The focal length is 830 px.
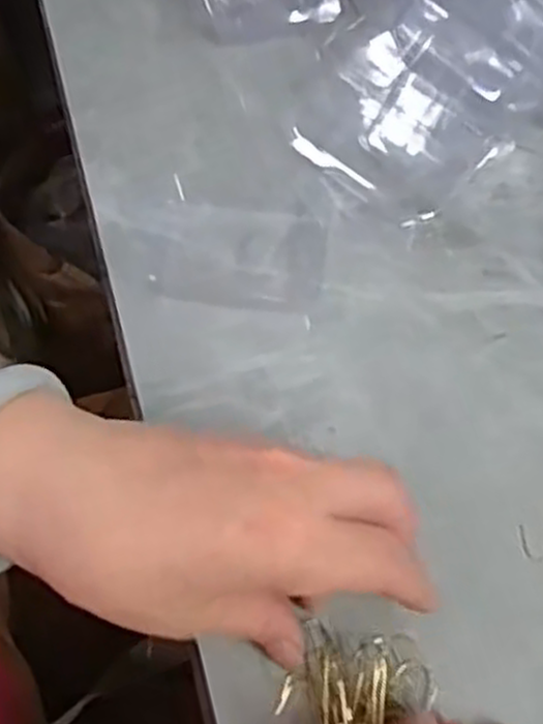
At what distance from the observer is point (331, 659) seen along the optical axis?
310mm

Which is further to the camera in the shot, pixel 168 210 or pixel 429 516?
pixel 168 210

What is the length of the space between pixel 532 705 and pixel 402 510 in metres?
0.090

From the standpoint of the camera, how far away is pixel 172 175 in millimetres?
394

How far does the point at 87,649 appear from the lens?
52.9 centimetres

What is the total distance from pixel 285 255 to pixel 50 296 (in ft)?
1.232

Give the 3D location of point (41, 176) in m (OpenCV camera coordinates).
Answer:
(-0.222, -0.180, 0.776)

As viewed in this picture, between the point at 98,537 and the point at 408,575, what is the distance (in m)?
0.100

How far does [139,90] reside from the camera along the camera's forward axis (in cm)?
41.2

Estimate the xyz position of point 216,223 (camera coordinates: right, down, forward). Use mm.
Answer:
(-26, -66, 385)

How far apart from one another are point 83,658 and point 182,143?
324mm

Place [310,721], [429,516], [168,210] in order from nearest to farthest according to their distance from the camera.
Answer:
[310,721] → [429,516] → [168,210]

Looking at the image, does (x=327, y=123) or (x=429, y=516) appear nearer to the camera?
(x=429, y=516)

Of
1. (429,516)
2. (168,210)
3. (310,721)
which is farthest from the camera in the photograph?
(168,210)

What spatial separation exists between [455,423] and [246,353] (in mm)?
92

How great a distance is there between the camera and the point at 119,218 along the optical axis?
38.4 centimetres

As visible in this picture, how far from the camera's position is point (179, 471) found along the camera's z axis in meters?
0.257

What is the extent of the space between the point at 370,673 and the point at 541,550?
83 mm

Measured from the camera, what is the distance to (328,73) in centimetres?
42.0

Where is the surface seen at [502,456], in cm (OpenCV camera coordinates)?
(9.3, 3.7, 34.8)

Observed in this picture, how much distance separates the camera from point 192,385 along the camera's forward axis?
352mm

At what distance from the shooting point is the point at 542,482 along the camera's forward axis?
345mm
